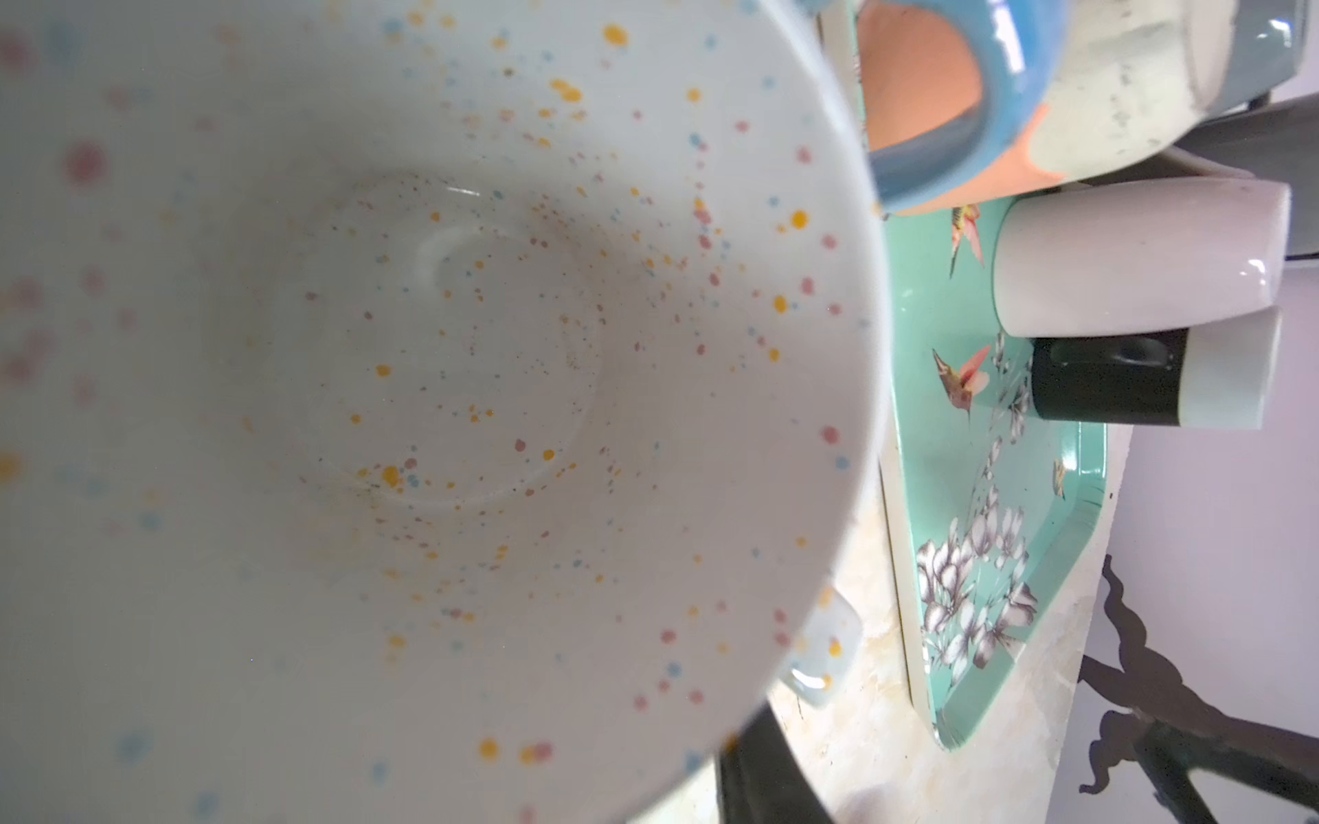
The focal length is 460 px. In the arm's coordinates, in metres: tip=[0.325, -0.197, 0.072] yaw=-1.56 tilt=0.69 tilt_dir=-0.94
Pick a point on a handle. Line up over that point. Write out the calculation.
Handle: at (1014, 32)
Where the gripper would land: (557, 555)
Gap right in the image ≈ 0.029 m
Gap up in the image ≈ 0.101 m
Image right, in the arm's axes = (cos(yaw), sin(yaw)) = (cos(-1.56), sin(-1.56)) = (0.011, -1.000)
Image up, in the arm's axes = (-sin(yaw), cos(yaw)) = (1.000, 0.011)
Move = gap right × image right + gap up × image up = 0.029 × (0.011, -1.000) + 0.101 × (1.000, 0.011) = (0.101, -0.028) m
Target = tip + move = (0.325, -0.197) + (0.101, -0.028) = (0.426, -0.225) m
Length of the move = √(0.101² + (-0.028)²) = 0.105 m
Lined up before the move (within 0.02 m)? 0.105 ≥ 0.02, so no
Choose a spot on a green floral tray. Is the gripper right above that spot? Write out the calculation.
Green floral tray: at (991, 476)
Where the gripper would land: (557, 555)
Gap right in the image ≈ 0.302 m
Gap up in the image ≈ -0.019 m, after correcting for the viewing angle (in raw pixels, the point is above the landing spot)
Image right, in the arm's axes = (cos(yaw), sin(yaw)) = (cos(-1.56), sin(-1.56)) = (0.011, -1.000)
Image up, in the arm's axes = (-sin(yaw), cos(yaw)) = (1.000, 0.011)
Move = gap right × image right + gap up × image up = 0.302 × (0.011, -1.000) + (-0.019) × (1.000, 0.011) = (-0.016, -0.302) m
Target = tip + move = (0.325, -0.197) + (-0.016, -0.302) = (0.309, -0.499) m
Length of the move = √((-0.016)² + (-0.302)²) = 0.302 m
Lined up (within 0.02 m)? 0.302 ≥ 0.02, so no
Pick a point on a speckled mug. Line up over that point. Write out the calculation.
Speckled mug: at (446, 327)
Where the gripper would land: (557, 555)
Gap right in the image ≈ -0.029 m
Gap up in the image ≈ 0.064 m
Image right, in the arm's axes = (cos(yaw), sin(yaw)) = (cos(-1.56), sin(-1.56)) = (0.011, -1.000)
Image up, in the arm's axes = (-sin(yaw), cos(yaw)) = (1.000, 0.011)
Move = gap right × image right + gap up × image up = -0.029 × (0.011, -1.000) + 0.064 × (1.000, 0.011) = (0.064, 0.030) m
Target = tip + move = (0.325, -0.197) + (0.064, 0.030) = (0.389, -0.167) m
Length of the move = √(0.064² + 0.030²) = 0.071 m
Lined up before the move (within 0.02 m)? 0.071 ≥ 0.02, so no
